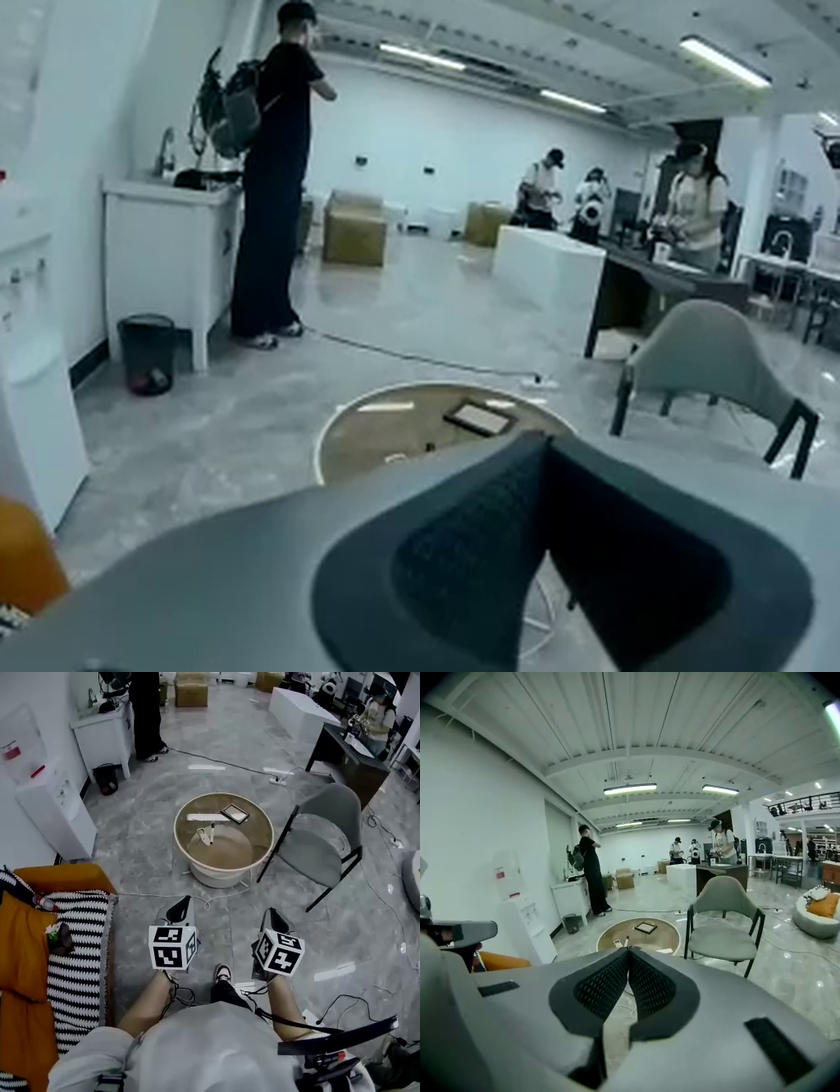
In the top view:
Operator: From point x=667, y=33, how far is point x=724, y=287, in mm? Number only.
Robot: 3173
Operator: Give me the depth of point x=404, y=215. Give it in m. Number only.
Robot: 5.477
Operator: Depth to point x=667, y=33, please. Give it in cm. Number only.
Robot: 285.7
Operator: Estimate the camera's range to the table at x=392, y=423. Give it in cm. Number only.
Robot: 102.4
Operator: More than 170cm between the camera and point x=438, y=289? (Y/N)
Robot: Y.
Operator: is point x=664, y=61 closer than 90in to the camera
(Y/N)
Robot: N.
